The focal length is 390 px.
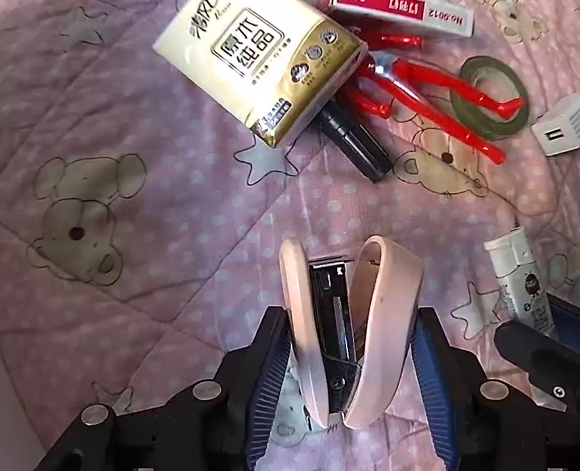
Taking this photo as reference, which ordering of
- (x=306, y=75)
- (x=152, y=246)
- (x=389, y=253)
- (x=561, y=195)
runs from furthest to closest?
(x=561, y=195), (x=152, y=246), (x=306, y=75), (x=389, y=253)

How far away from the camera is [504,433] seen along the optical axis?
0.061m

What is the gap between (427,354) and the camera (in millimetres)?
95

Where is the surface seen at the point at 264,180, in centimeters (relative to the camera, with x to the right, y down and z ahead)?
(-1.1, -2.4, 16.5)

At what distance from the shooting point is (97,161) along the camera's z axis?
0.514 feet

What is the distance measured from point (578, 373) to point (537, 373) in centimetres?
1.7

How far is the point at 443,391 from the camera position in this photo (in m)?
0.078

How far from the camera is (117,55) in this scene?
6.38 inches

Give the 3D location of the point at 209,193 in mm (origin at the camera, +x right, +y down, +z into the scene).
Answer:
(-35, -18, 162)

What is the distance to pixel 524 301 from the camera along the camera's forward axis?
13.2cm

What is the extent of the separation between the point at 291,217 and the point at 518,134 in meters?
0.137

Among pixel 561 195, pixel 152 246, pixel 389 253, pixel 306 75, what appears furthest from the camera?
pixel 561 195

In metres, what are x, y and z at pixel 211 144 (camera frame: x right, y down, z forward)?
(-0.035, -0.039, 0.164)

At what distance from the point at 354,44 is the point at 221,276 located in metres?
0.107

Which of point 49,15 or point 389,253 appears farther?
point 49,15

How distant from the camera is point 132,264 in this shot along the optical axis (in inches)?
6.12

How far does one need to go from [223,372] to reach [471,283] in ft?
0.434

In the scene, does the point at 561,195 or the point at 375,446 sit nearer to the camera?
the point at 375,446

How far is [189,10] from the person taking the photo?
0.139 m

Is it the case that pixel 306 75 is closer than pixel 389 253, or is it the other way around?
pixel 389 253

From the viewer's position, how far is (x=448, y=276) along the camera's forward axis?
0.558 feet

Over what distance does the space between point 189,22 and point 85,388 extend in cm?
16.4

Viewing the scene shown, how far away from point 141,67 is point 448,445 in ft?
0.621
